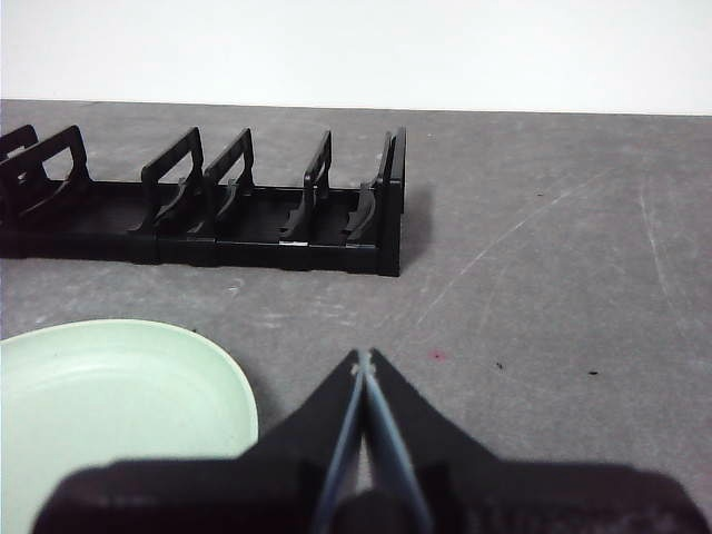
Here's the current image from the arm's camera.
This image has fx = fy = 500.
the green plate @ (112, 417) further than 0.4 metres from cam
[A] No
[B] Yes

[A] No

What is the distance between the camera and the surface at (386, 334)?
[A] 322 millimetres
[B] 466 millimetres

[A] 322 millimetres

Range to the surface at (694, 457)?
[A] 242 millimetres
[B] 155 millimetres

[A] 242 millimetres

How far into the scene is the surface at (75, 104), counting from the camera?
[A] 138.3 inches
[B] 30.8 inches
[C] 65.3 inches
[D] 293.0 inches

[B] 30.8 inches

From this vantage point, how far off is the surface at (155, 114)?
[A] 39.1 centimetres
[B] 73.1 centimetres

[B] 73.1 centimetres

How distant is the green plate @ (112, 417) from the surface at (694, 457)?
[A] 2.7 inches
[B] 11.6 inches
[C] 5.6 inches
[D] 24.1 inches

[B] 11.6 inches

